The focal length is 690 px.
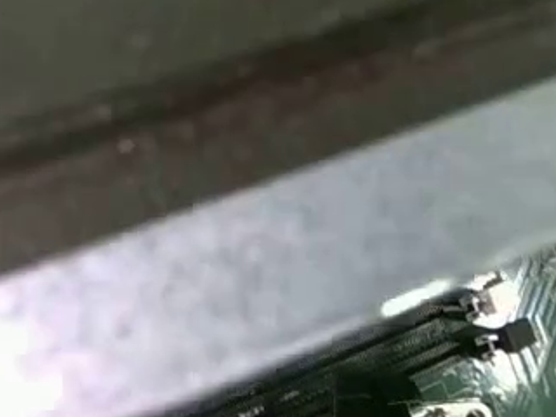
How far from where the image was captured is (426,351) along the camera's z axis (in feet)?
0.580

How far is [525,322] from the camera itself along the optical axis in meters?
0.164

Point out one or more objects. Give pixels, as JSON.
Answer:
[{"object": "case wall", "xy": [299, 63]}]

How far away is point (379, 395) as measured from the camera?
142mm

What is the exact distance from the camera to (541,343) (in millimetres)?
182

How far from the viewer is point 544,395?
18.0cm

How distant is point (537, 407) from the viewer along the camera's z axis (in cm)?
18.0
